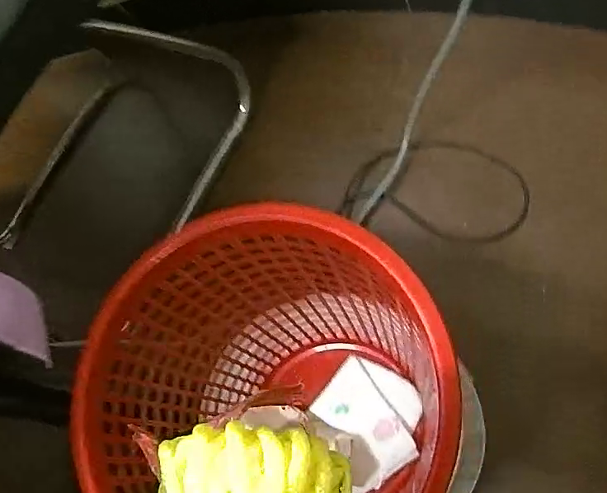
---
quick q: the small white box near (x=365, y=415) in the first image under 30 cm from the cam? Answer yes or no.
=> No.
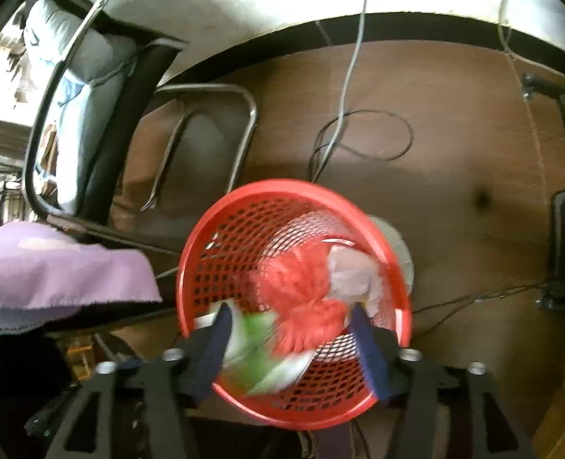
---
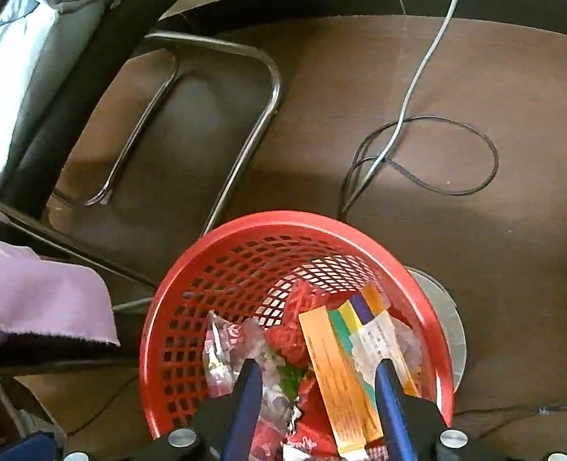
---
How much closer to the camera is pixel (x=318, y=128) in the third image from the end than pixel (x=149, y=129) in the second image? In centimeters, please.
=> 28.3 cm.
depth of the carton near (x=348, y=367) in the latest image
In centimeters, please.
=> 22.8 cm.
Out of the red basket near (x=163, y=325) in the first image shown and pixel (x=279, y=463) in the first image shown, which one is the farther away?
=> The red basket near (x=163, y=325) in the first image shown.
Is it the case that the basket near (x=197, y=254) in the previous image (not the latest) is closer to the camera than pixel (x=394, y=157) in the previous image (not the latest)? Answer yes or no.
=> Yes.
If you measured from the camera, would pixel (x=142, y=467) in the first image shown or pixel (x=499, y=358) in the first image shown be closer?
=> Pixel (x=142, y=467) in the first image shown.
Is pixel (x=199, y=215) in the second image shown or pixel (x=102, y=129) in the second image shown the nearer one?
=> Pixel (x=102, y=129) in the second image shown.
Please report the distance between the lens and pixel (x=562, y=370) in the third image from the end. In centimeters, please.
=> 54.9 cm.
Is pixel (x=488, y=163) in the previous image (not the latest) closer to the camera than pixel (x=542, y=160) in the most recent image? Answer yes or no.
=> Yes.
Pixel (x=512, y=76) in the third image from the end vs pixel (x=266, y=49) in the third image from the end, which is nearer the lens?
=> Pixel (x=512, y=76) in the third image from the end.
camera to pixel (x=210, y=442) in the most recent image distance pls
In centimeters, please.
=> 7.8 cm.
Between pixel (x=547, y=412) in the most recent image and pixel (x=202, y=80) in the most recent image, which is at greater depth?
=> Pixel (x=202, y=80) in the most recent image.
